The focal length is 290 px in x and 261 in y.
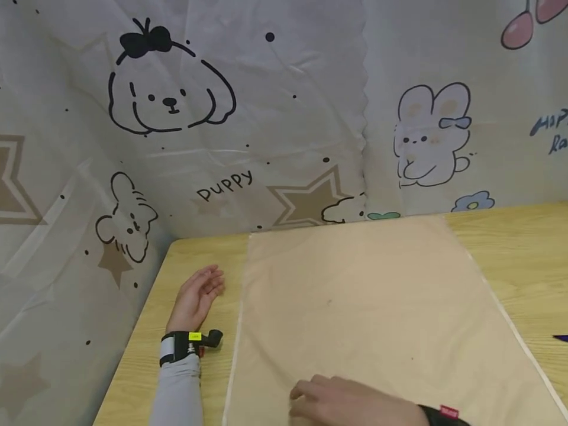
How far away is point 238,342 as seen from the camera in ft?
1.822

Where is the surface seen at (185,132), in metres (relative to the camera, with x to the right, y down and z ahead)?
(-0.188, -0.172, 0.559)

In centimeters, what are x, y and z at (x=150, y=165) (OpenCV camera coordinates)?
(-28.8, -11.5, 62.6)

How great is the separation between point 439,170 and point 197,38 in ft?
1.788

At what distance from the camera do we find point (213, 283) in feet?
2.123

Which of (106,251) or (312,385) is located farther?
(106,251)

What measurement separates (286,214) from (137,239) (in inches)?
14.64

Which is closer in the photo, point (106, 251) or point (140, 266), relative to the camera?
point (106, 251)

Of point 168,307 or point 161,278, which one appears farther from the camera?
point 161,278

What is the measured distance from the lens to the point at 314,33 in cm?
44.4

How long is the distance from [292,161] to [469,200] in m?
0.430

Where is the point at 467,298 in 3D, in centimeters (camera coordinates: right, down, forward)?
(34.2, 17.7, 55.9)

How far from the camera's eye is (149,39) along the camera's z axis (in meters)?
0.443

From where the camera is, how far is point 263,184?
65.5 centimetres

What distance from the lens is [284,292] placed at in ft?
2.046

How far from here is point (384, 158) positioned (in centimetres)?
61.4

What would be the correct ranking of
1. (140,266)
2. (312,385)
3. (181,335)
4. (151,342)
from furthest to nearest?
(140,266)
(151,342)
(181,335)
(312,385)

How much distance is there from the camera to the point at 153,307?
0.656 metres

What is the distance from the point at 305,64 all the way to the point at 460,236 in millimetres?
520

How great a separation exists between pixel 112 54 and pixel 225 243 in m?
0.497

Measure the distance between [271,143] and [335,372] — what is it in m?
0.468

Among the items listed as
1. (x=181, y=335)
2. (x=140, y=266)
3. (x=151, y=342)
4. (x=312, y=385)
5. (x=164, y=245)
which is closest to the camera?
(x=312, y=385)

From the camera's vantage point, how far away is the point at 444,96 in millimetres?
530
